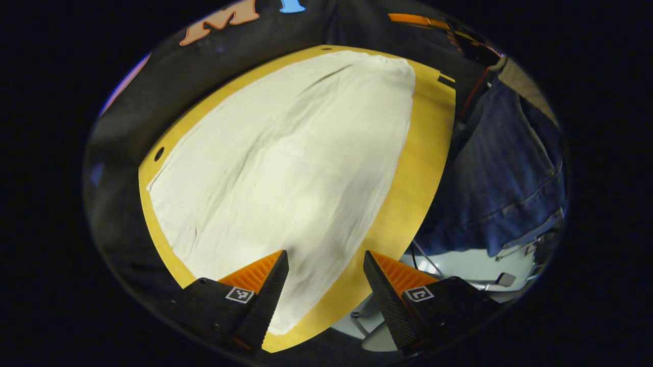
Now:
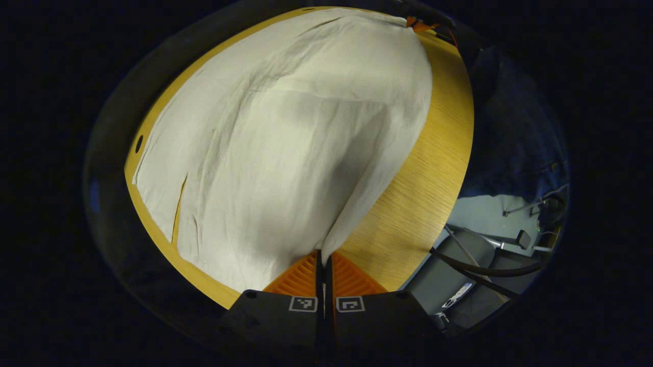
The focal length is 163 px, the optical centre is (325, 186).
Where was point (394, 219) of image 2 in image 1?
[344, 258]
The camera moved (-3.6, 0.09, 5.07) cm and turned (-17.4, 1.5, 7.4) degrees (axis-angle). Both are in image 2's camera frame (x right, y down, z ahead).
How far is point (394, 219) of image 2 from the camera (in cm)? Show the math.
Same point in image 1: (344, 258)
Lens distortion: too large to triangulate
Depth ≈ 13.3 cm
